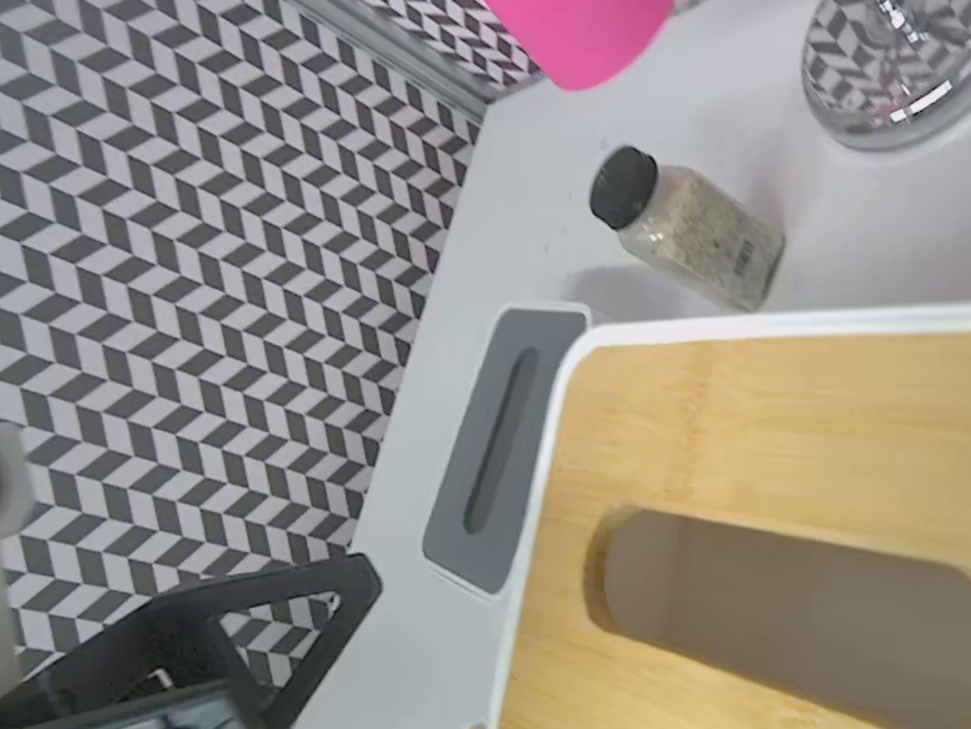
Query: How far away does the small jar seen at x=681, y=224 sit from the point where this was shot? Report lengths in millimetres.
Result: Close to 476 mm.
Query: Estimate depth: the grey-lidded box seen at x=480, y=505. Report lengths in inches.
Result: The grey-lidded box seen at x=480, y=505 sits about 23.4 in away.
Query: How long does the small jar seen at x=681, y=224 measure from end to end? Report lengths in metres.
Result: around 0.119 m
